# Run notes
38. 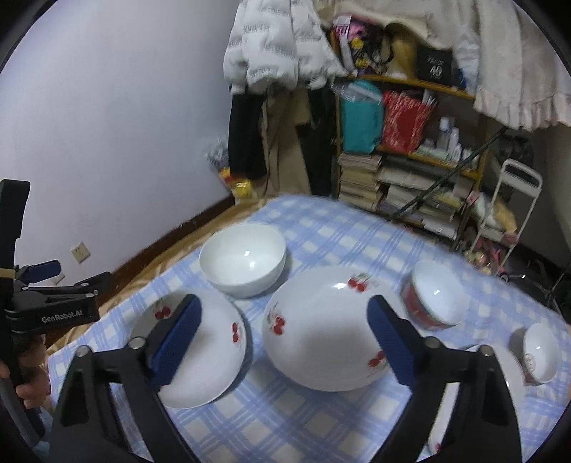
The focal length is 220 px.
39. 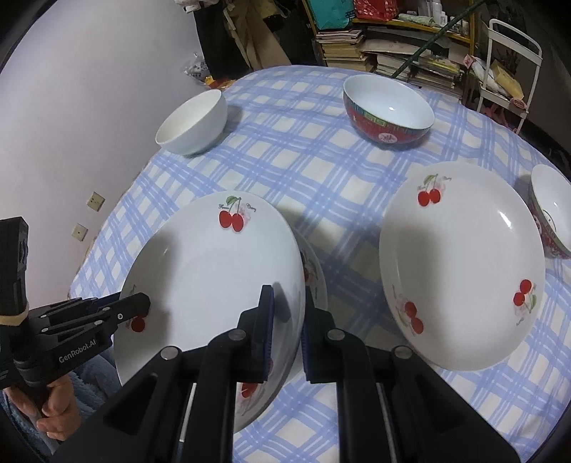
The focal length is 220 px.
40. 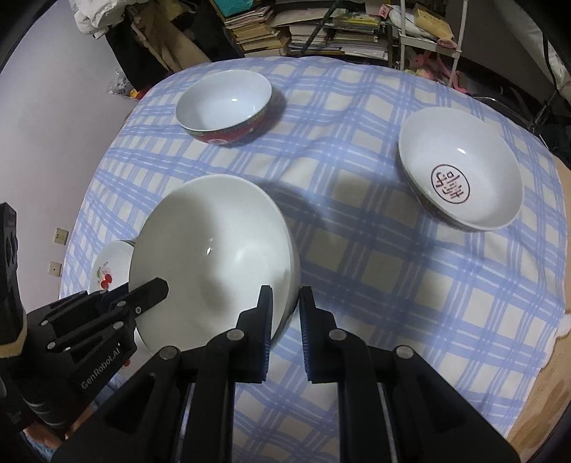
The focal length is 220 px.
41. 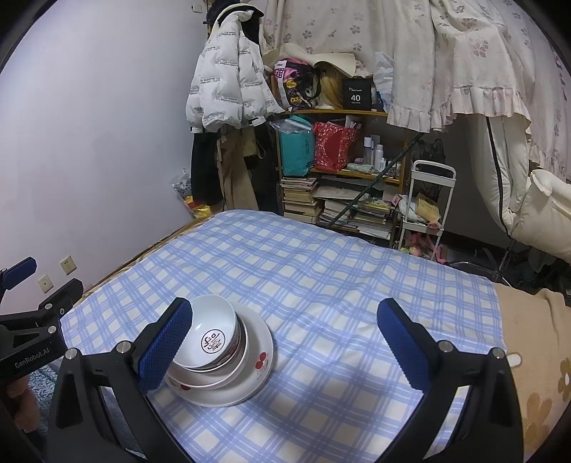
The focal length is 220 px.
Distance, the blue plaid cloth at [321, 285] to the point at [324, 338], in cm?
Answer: 12.4
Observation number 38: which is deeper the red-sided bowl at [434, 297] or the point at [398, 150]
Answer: point at [398, 150]
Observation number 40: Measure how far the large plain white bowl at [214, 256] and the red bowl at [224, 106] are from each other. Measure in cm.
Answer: 19.6
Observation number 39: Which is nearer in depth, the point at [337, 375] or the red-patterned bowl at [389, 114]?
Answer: point at [337, 375]
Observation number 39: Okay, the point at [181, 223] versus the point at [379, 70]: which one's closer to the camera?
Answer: point at [181, 223]
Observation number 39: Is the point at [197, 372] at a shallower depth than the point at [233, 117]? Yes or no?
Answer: Yes.
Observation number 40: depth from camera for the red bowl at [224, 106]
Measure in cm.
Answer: 24.2
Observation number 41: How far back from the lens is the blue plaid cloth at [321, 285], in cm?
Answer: 43.2
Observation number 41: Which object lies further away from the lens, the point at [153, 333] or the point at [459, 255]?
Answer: point at [459, 255]
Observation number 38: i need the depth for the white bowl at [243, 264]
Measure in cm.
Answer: 37.6
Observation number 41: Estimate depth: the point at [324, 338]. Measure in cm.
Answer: 32.8
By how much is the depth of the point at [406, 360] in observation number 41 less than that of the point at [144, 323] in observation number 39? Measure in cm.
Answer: 9.5
